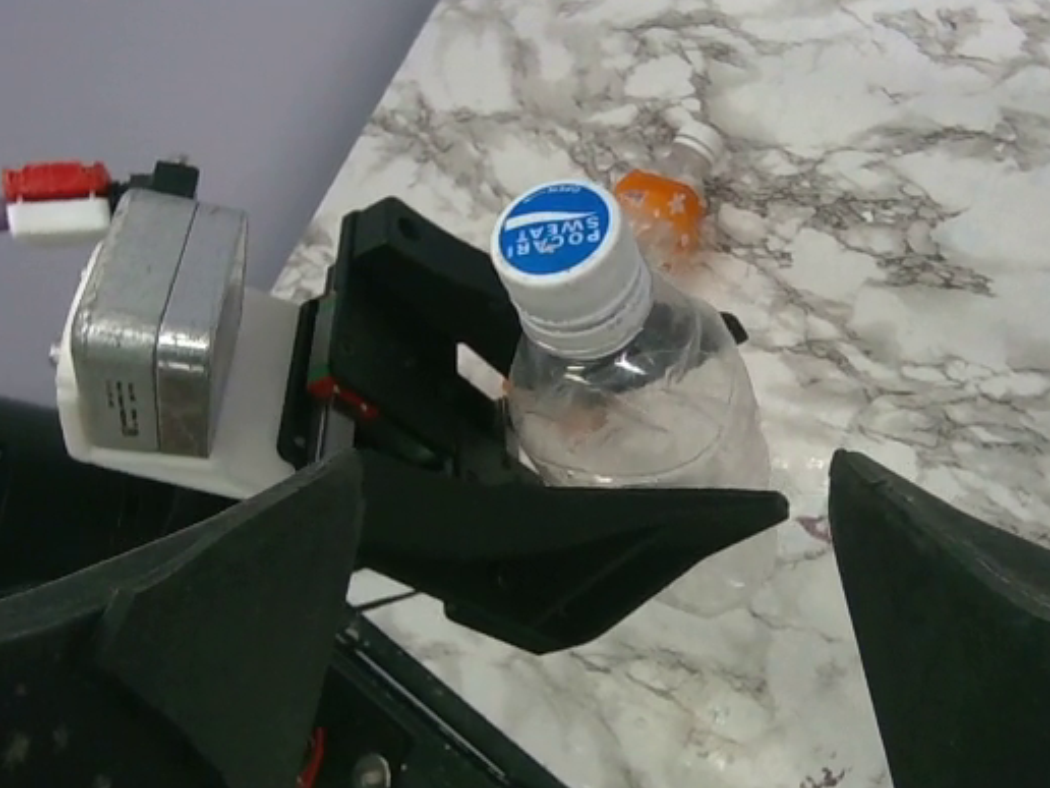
### Two boxes are each made to snugly fit one item, the bottle at x=627, y=379 or the cap at x=564, y=251. Which box is made for the bottle at x=627, y=379, the bigger box or the smaller box?
the bigger box

### Would placing the cap at x=564, y=251 require more free space than placing the bottle at x=627, y=379?
no

